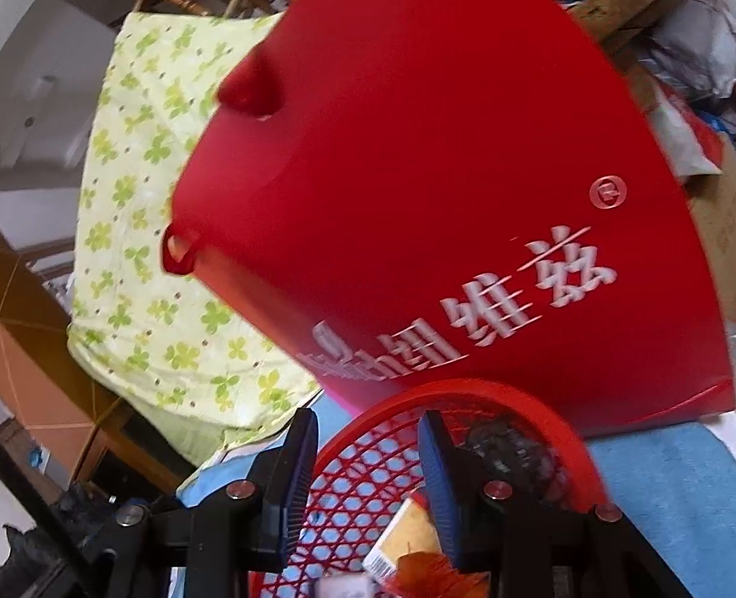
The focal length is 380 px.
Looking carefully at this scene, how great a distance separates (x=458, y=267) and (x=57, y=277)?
167.91 inches

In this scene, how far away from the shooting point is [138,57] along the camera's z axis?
2.751 feet

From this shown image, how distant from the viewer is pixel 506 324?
0.154 metres

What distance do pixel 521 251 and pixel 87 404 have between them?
1413 mm

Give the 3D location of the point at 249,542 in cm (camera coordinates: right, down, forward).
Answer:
(-2.4, 4.9, 6.1)

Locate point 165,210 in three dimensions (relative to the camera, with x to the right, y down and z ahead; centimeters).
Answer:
(-62.8, -28.1, 102.0)

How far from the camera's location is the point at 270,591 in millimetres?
189

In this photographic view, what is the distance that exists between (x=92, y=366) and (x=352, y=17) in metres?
1.431

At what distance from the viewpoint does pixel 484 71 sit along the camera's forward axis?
0.088 m

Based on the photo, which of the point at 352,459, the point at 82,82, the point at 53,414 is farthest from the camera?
the point at 82,82

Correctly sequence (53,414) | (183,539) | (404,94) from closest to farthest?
(183,539), (404,94), (53,414)

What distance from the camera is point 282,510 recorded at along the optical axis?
69mm

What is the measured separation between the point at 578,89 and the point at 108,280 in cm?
137.8

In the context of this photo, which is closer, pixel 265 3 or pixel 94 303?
pixel 94 303

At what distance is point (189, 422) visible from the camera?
1.159 meters

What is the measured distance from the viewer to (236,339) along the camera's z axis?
42.39 inches

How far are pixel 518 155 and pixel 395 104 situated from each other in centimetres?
4.1

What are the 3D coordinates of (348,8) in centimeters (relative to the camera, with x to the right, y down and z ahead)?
(-0.5, -8.4, 8.4)

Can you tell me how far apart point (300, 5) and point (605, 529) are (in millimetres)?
155

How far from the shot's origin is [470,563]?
0.060m

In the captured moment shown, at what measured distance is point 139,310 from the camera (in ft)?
3.556

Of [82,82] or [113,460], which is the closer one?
[113,460]

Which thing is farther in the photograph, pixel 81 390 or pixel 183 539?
pixel 81 390
